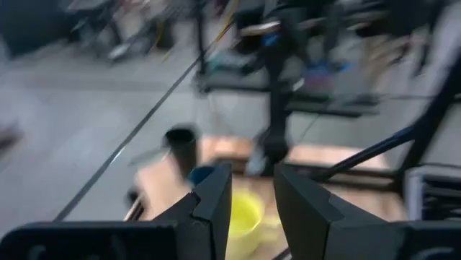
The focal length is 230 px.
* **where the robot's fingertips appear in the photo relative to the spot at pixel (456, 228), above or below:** above
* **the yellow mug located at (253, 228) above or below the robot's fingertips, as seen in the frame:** below
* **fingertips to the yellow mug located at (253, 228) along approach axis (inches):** 8
